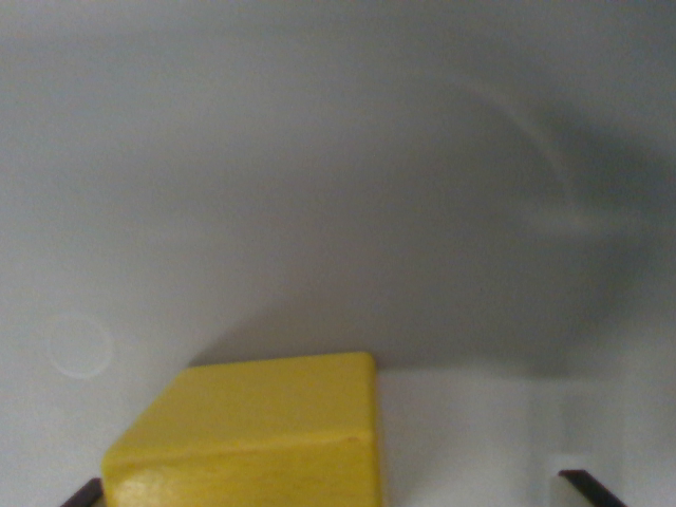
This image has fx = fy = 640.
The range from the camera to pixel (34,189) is 138 mm.
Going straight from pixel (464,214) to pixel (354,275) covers 27 mm.
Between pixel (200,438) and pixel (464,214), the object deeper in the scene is pixel (464,214).
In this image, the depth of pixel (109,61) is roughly 133 mm.
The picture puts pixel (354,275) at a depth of 139 mm.
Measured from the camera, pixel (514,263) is 137 mm away.
